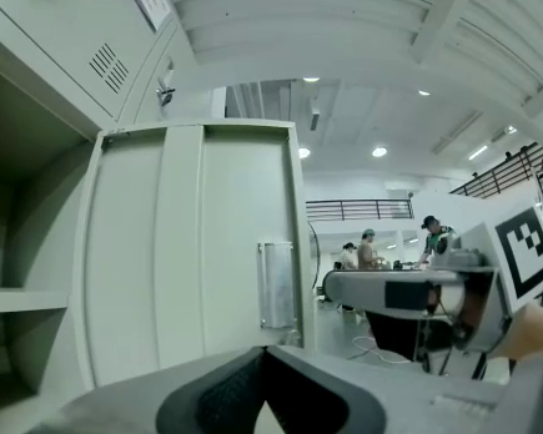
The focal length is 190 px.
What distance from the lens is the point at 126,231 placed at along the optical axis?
174 millimetres

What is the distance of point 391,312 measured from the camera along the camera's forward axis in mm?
110

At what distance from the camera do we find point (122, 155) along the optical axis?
0.201m

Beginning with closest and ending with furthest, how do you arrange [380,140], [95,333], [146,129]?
[95,333] < [146,129] < [380,140]

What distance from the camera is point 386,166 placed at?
6.287 m

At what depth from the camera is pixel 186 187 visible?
0.641ft

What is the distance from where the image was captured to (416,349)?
13.3 centimetres

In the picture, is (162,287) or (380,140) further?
(380,140)

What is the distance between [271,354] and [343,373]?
0.133 ft

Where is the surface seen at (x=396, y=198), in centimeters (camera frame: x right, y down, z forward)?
(450.5, -77.5, 630.4)

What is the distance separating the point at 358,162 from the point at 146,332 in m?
7.250

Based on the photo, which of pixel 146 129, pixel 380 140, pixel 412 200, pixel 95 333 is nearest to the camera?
pixel 95 333

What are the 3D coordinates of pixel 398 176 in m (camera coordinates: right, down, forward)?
(4.614, -1.601, 6.305)

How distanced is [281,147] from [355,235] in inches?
268.72

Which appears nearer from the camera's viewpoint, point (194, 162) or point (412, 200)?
point (194, 162)

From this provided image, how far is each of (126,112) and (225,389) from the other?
36.4cm

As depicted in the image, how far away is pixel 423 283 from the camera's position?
10.3 cm

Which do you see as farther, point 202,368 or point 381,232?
point 381,232

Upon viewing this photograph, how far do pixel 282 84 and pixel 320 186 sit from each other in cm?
377.2

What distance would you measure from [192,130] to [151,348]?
0.250m

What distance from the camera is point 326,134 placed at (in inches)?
215.48

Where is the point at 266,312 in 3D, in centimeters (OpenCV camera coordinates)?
(-0.4, 9.5, 17.2)

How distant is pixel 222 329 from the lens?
0.528 feet
